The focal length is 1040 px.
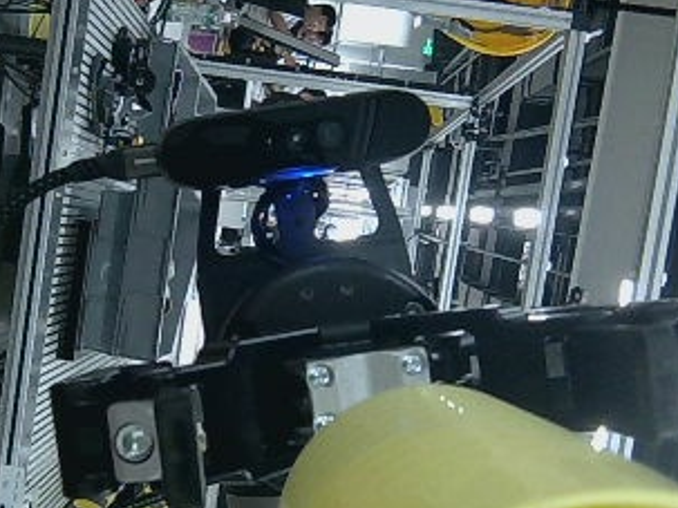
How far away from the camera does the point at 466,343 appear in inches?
10.37

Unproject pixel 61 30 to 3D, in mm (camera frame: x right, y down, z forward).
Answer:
(-523, -424, 1936)

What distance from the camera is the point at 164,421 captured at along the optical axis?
0.742ft

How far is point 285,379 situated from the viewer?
0.253 m

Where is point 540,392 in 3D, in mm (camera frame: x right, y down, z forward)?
(48, 33, 255)

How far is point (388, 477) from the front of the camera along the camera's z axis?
0.552ft

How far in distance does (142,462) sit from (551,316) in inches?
4.22

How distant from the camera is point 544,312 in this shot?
0.271m

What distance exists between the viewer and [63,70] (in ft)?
6.353

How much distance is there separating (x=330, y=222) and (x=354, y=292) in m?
0.035

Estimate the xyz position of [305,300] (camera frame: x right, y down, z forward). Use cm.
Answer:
(-1.0, 1.4, 30.2)

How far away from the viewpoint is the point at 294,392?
0.827 ft

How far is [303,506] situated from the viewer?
18.8 centimetres

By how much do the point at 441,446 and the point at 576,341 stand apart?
0.294 feet

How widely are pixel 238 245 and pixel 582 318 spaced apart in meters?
0.118

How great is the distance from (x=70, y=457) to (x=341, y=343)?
0.080 metres

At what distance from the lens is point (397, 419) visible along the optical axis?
195 mm

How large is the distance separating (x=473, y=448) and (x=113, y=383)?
104mm
